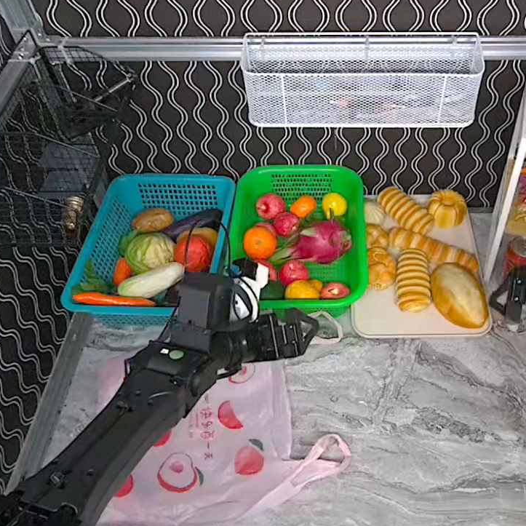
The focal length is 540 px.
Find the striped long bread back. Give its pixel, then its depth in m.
(404, 209), 1.176 m
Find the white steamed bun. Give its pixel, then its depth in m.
(375, 209), 1.179 m
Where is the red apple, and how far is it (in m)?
(271, 206), 1.174 m
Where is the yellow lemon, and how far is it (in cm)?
(332, 204), 117.6 cm
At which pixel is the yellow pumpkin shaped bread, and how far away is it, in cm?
(448, 208), 117.7 cm
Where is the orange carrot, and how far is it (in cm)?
(84, 298), 96.2 cm
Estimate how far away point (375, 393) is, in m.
0.956
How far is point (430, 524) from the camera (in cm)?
82.3
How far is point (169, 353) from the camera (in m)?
0.615
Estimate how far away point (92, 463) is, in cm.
47.4
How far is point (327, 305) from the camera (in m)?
1.006
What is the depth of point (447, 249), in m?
1.120
